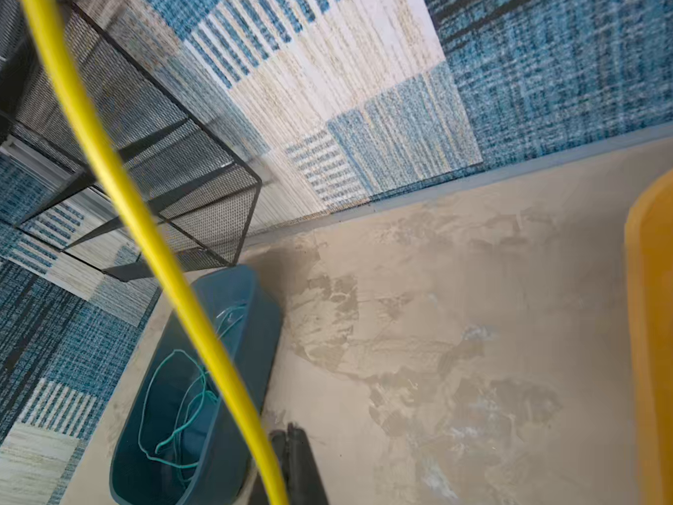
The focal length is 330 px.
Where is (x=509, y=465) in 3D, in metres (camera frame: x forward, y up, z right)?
(0.218, -0.122, 0.103)

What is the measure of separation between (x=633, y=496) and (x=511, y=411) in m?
0.060

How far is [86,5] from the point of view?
0.313 metres

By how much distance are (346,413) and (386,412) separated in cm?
3.7

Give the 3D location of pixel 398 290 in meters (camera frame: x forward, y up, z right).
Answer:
(0.330, -0.034, 0.056)

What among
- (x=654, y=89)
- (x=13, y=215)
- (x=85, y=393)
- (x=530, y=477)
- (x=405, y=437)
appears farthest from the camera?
(x=85, y=393)

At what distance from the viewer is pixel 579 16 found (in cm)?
26.8

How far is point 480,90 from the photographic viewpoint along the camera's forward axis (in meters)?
0.320

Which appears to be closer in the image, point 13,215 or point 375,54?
point 375,54

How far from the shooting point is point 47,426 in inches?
19.84

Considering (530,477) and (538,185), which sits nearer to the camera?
(530,477)

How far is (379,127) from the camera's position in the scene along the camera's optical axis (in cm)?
36.8

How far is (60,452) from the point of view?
51.6 cm

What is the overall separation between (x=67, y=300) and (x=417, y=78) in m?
0.662

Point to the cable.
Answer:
(127, 190)

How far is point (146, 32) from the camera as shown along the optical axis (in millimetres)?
328

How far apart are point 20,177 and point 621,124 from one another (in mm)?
823

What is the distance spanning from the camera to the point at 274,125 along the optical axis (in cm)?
39.4
